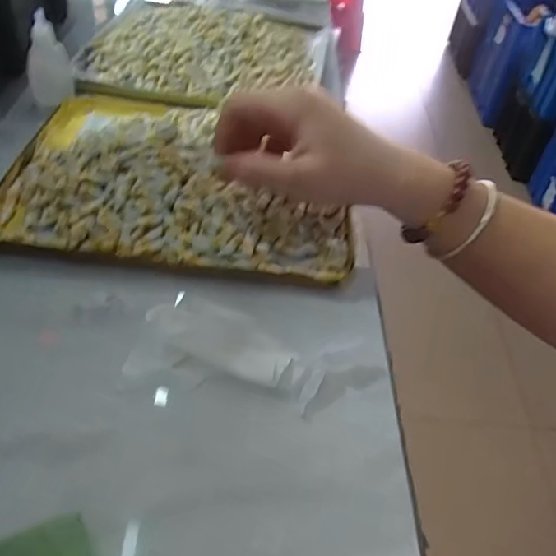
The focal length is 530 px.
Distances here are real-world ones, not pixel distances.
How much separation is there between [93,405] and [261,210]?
7.02 inches

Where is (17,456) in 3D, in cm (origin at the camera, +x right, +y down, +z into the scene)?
(-12.0, 8.2, 23.7)

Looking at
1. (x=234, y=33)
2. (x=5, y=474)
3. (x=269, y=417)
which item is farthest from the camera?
(x=234, y=33)

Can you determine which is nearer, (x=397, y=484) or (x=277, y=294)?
(x=397, y=484)

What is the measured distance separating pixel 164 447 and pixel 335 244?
0.18 m

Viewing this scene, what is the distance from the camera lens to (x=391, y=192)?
1.075 feet

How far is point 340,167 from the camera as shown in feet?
1.04

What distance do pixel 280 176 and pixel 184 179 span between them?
8.5 centimetres

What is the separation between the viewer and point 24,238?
336 mm

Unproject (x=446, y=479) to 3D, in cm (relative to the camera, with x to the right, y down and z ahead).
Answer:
(40.0, 48.1, 124.8)

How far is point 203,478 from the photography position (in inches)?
9.34

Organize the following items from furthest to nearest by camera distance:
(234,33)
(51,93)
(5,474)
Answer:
(234,33), (51,93), (5,474)

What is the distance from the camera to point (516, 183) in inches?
74.91

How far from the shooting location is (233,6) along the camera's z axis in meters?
0.72

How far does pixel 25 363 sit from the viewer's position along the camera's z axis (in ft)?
0.91

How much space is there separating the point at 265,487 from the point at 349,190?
7.08 inches

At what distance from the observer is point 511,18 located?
2115 mm

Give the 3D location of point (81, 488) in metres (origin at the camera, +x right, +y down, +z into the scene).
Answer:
(-0.087, 0.093, 0.227)

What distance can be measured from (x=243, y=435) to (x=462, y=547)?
1177 mm

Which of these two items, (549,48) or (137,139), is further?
(549,48)

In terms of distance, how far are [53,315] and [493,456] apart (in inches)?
47.34

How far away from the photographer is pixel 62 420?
0.25m

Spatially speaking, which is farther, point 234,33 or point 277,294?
point 234,33
